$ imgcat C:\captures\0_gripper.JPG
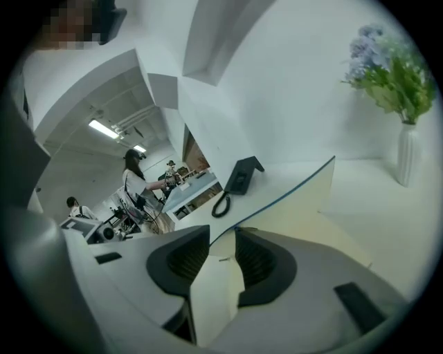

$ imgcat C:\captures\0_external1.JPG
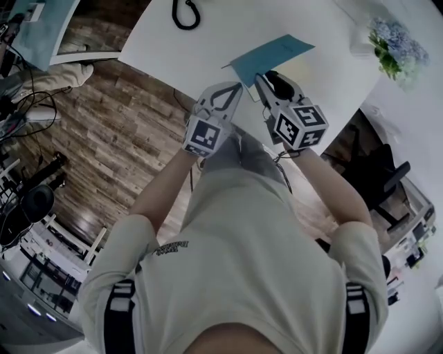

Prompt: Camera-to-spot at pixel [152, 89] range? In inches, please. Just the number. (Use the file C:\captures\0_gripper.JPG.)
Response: 20.8

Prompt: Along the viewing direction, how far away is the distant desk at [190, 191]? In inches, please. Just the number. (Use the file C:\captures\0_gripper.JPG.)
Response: 42.5

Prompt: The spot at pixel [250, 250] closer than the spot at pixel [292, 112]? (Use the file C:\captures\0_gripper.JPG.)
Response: yes

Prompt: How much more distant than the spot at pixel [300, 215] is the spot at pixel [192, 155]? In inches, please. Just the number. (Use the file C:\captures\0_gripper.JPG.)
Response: 91.2

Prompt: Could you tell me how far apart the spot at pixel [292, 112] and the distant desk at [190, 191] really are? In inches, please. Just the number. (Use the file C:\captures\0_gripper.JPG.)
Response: 41.5

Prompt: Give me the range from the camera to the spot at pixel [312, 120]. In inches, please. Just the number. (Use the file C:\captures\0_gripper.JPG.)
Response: 10.5

